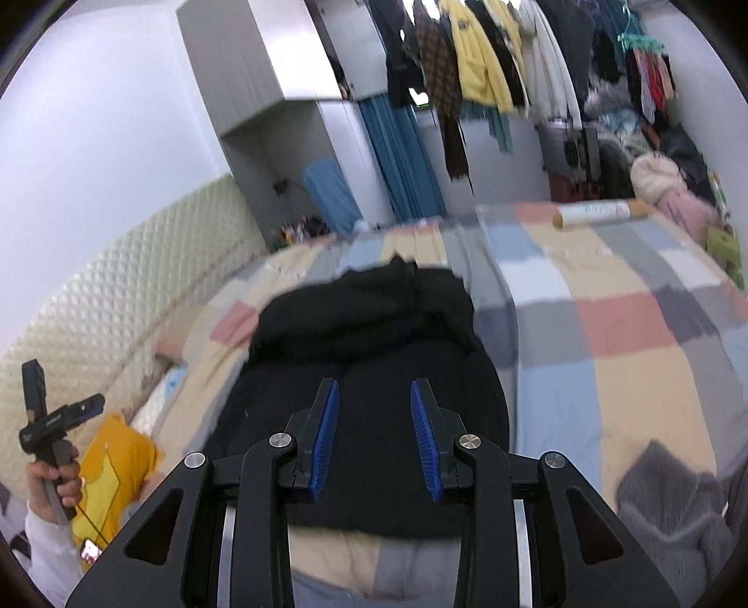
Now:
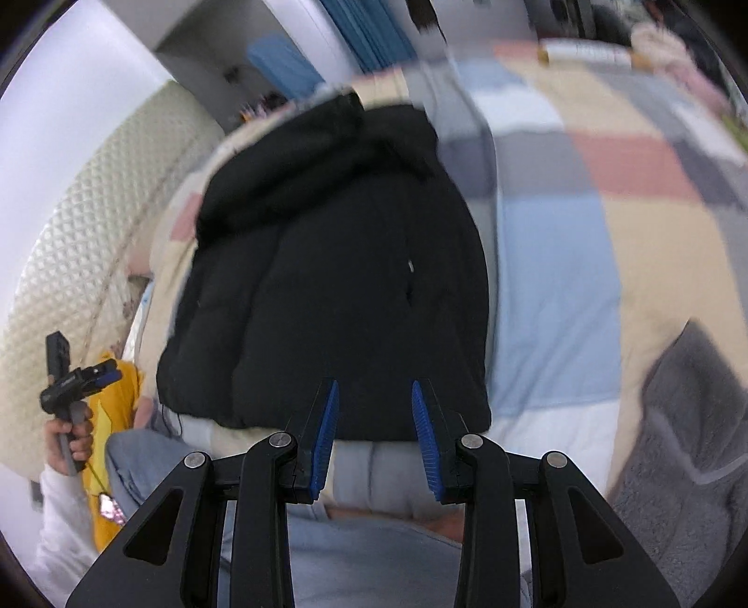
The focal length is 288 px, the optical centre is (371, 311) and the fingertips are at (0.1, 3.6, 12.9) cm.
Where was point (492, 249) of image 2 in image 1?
[513, 409]
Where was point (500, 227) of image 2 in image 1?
[519, 392]
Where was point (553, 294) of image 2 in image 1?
[553, 437]
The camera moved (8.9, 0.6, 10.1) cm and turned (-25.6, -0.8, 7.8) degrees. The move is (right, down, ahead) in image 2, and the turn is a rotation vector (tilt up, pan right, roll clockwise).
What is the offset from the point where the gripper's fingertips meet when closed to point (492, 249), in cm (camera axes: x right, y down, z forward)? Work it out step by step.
Same point in image 1: (513, 409)
Lens distortion: too large to triangulate
Depth: about 27.6 cm
Right of the camera: about 12.7 cm
Down from the camera: about -6.4 cm
From the fingertips = (right, down, depth) - fingertips = (12.7, -6.4, 27.6) - (0.1, 3.6, 12.9) = (12.6, -10.0, 14.7) cm
Between the fingers? no
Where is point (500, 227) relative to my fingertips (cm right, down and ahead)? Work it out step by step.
Same point in image 1: (519, 392)
Lens distortion: too large to triangulate
Depth: about 27.5 cm
Right of the camera: about 13.8 cm
Down from the camera: about -8.9 cm
From the fingertips = (right, down, depth) - fingertips = (13.8, -8.9, 27.5) - (0.1, 3.6, 12.9) = (13.7, -12.5, 14.6) cm
Between the fingers? no
